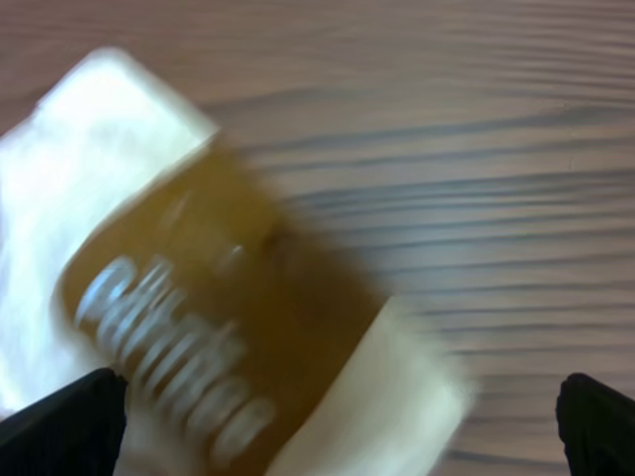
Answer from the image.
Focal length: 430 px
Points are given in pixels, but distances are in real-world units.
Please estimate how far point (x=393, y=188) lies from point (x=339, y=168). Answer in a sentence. Taking depth into account, point (x=393, y=188) and point (x=339, y=168) are 0.020 m apart.
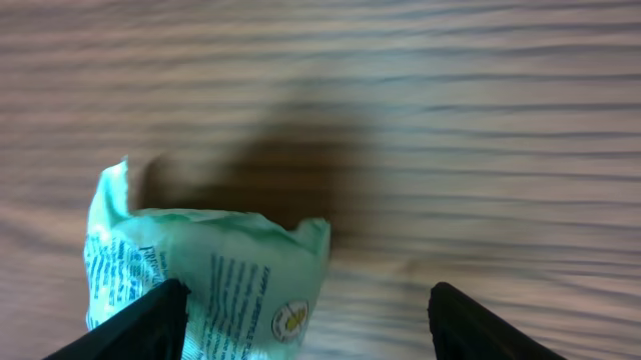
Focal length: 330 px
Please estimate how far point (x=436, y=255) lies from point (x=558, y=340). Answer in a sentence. Taking depth into account, point (x=436, y=255) and point (x=558, y=340) are 0.054 m apart.
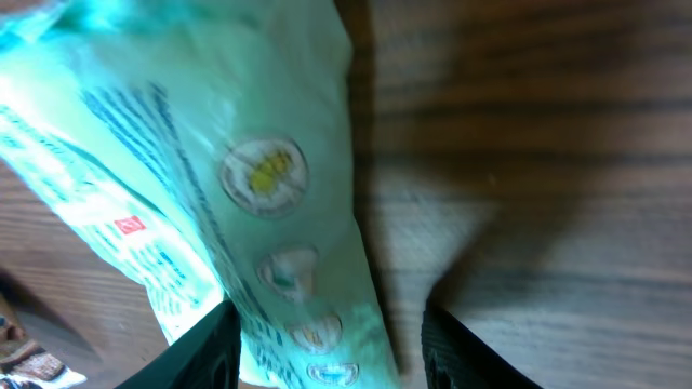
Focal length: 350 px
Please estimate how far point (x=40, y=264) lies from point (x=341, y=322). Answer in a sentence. Taking depth into account, point (x=40, y=264) and point (x=341, y=322) are 0.149 m apart.
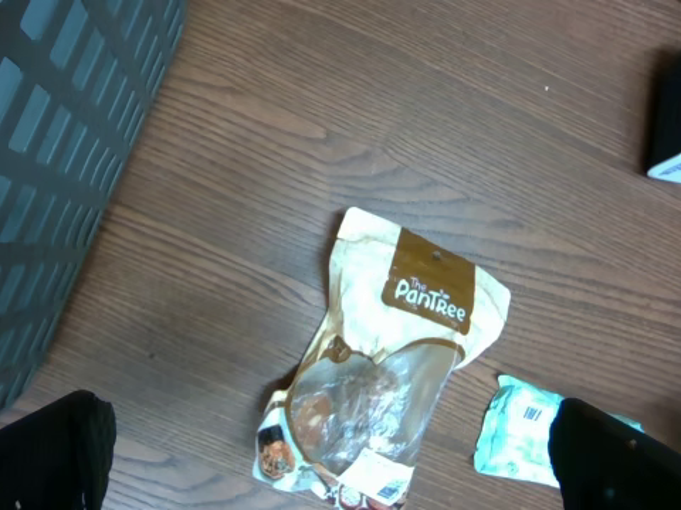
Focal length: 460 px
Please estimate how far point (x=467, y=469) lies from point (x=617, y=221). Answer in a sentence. Taking depth into account, point (x=467, y=469) and point (x=617, y=221) are 0.256 m apart.
